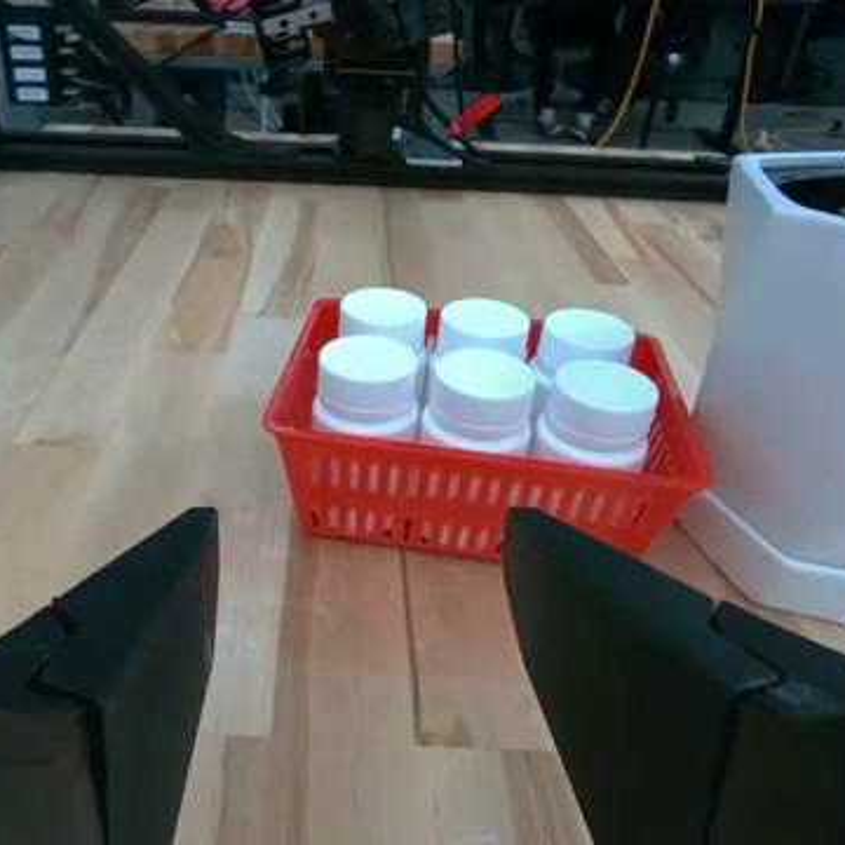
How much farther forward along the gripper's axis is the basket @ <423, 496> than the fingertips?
5.9 in
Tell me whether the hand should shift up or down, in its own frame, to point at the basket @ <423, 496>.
down
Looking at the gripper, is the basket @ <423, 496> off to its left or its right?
right
